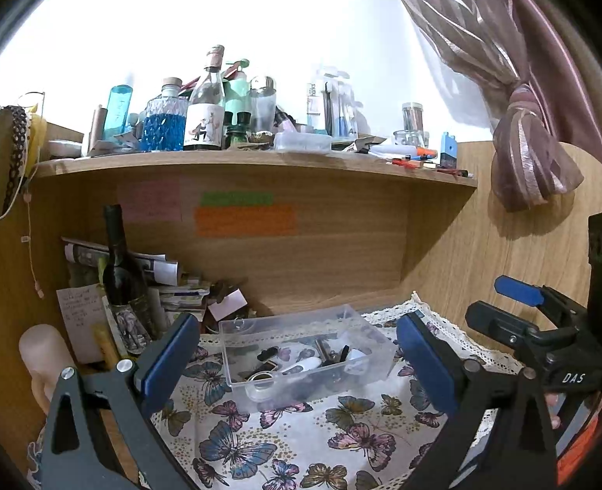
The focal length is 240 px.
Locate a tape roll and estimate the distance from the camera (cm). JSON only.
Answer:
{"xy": [259, 388], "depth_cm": 26.3}

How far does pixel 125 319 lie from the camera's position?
0.848 ft

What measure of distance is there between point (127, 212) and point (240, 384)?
0.40 metres

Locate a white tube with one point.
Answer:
[304, 365]

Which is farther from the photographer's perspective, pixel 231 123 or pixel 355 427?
pixel 231 123

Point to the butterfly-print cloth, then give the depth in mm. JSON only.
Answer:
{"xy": [298, 443], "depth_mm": 230}

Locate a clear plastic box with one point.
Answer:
[370, 369]

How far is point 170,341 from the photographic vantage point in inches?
3.19

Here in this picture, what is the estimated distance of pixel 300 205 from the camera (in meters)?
0.51

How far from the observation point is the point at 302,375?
11.03 inches

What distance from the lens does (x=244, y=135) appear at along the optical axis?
0.955 feet

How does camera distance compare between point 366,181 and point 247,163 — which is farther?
point 366,181

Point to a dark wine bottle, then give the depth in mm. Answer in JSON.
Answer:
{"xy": [119, 275], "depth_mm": 259}

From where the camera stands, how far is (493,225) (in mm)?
349

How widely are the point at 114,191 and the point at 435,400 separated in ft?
1.83

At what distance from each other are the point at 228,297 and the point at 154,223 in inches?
8.52

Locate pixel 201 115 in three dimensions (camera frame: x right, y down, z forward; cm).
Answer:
(-12.3, -15.9, 24.6)

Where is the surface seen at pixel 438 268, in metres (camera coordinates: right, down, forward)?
(0.327, 0.055, 0.502)

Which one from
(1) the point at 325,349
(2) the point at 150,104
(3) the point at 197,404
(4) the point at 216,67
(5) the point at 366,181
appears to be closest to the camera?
(2) the point at 150,104

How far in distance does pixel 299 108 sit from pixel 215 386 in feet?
1.85

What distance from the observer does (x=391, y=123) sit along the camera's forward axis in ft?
1.79

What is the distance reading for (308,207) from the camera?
0.52 m
